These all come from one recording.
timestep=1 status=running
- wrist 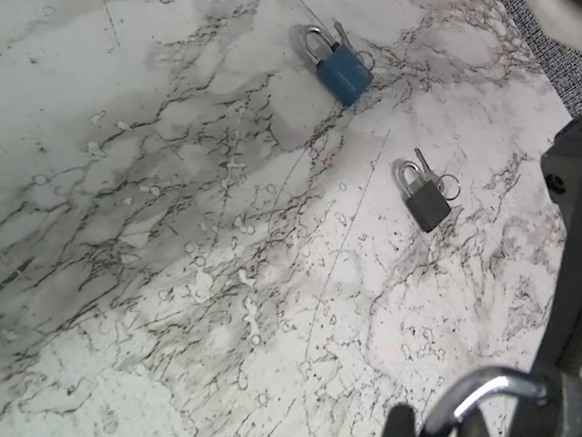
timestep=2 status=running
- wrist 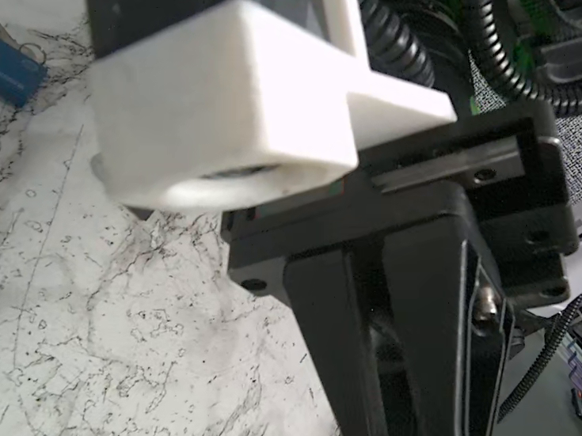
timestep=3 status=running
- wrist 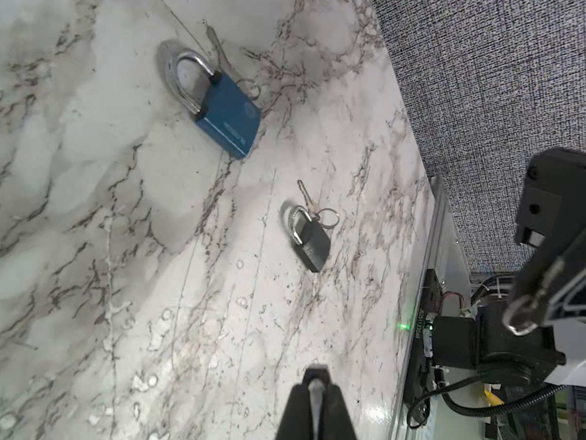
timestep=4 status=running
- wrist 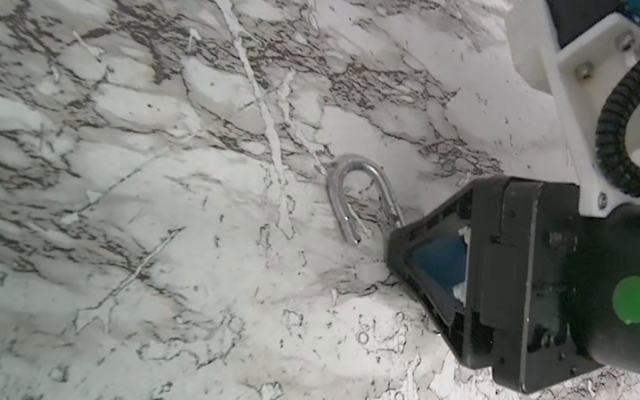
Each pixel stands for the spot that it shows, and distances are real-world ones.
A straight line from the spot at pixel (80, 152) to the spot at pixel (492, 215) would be 0.14 metres long.
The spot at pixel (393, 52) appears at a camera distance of 0.30 metres.
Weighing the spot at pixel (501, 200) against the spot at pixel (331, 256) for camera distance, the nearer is the spot at pixel (501, 200).
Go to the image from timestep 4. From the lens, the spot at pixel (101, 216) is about 0.21 metres away.
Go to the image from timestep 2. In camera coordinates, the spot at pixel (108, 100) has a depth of 0.08 metres.
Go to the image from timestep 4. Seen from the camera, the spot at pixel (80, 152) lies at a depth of 0.21 metres.
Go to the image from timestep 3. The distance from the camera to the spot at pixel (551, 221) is 0.19 metres.
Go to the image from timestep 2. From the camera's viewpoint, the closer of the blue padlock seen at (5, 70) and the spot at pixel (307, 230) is the spot at pixel (307, 230).
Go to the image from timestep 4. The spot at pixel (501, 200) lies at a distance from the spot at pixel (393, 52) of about 0.16 metres.
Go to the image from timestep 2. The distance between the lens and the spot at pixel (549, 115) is 0.13 metres.
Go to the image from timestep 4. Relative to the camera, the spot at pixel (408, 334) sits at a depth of 0.25 metres.
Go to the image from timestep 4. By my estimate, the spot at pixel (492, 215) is 0.17 metres from the camera.
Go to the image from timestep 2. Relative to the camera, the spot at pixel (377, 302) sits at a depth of 0.14 metres.
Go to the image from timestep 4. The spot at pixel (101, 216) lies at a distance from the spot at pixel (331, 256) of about 0.08 metres.
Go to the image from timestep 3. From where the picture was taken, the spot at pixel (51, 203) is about 0.14 metres away.
